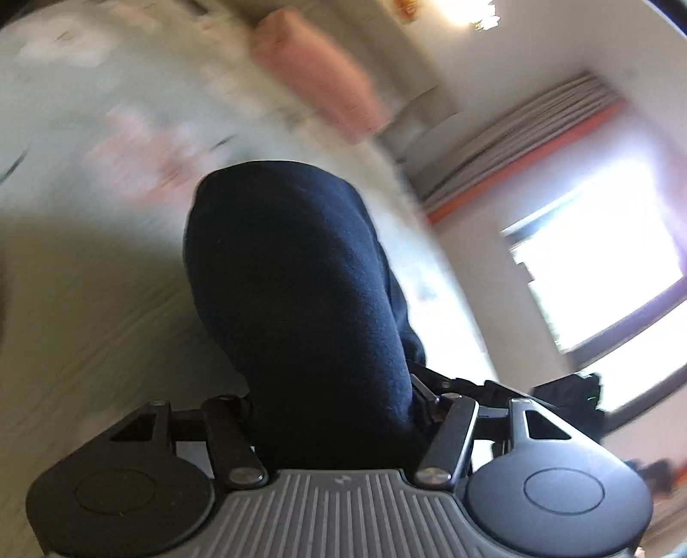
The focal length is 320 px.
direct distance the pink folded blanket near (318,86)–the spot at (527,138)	1675 mm
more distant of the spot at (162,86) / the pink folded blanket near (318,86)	the pink folded blanket near (318,86)
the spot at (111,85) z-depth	249 mm
